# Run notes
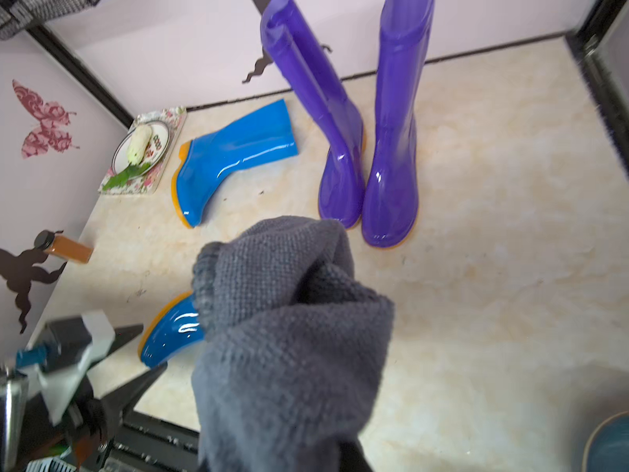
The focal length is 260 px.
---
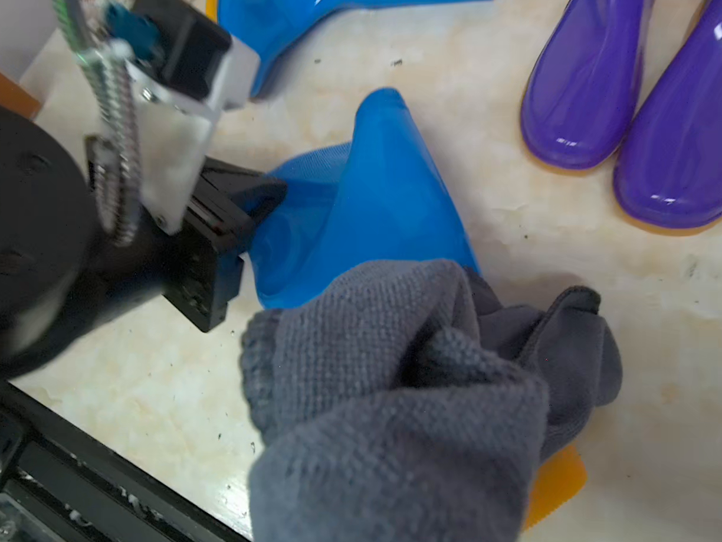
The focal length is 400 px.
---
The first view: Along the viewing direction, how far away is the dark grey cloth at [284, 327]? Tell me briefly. I'd estimate 5.9 centimeters.
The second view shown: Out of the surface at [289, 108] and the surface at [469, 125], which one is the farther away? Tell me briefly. That would be the surface at [289, 108].
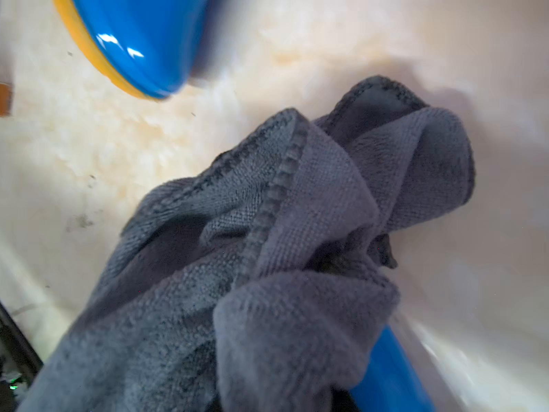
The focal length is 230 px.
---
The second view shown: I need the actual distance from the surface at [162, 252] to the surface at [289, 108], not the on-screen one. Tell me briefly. approx 27.7 centimeters
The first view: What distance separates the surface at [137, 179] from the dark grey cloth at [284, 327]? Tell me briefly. Straight line: 80.8 centimeters.
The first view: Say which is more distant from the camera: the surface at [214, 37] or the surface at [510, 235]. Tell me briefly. I'd go with the surface at [214, 37].
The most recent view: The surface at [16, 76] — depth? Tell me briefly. That's 30.8 centimeters.
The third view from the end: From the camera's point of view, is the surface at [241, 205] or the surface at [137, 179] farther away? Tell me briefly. My answer is the surface at [137, 179].
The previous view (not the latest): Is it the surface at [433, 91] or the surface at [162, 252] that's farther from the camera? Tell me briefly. the surface at [433, 91]
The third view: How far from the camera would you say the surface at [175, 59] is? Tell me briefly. Roughly 12.6 centimeters from the viewpoint.
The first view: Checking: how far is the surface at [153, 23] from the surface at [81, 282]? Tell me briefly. About 63.5 centimeters.
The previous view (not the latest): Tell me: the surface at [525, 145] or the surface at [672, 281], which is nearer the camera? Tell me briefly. Looks like the surface at [672, 281].
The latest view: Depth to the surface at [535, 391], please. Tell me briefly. Depth: 9.3 centimeters.
